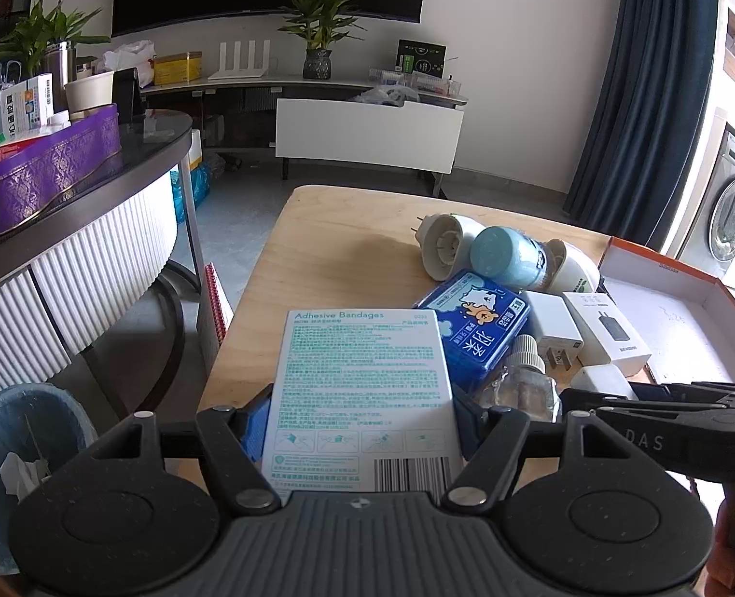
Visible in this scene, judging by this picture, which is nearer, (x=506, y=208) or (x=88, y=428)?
(x=88, y=428)

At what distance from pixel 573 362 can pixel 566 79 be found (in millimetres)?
1593

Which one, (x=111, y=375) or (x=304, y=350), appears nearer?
(x=304, y=350)

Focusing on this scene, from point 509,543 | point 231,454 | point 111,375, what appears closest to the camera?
point 509,543

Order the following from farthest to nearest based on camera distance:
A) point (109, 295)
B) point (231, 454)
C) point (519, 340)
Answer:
point (109, 295), point (519, 340), point (231, 454)

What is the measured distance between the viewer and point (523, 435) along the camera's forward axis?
8.2cm

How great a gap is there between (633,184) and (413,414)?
1.447 meters

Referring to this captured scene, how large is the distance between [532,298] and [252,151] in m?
1.271

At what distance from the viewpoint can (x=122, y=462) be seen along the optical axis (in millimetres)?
60

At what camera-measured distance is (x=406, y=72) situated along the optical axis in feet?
4.004

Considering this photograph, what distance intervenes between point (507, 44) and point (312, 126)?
0.920 meters

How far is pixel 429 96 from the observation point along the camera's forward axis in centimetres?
105.2

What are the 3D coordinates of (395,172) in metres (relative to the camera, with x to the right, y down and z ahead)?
(0.126, -0.553, 1.521)

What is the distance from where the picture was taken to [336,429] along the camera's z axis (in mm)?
114

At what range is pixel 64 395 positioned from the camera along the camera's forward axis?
0.266 m

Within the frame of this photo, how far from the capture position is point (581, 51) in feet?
3.575

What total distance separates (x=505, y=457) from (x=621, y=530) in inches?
1.33

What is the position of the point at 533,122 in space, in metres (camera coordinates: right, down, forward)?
(0.743, -0.794, 1.359)

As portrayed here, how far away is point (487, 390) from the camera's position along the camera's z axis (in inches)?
6.97

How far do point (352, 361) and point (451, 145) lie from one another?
1.110m

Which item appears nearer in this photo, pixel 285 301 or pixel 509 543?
pixel 509 543

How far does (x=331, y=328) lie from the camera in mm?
144

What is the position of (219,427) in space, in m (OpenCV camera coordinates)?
(-0.039, 0.034, 0.084)
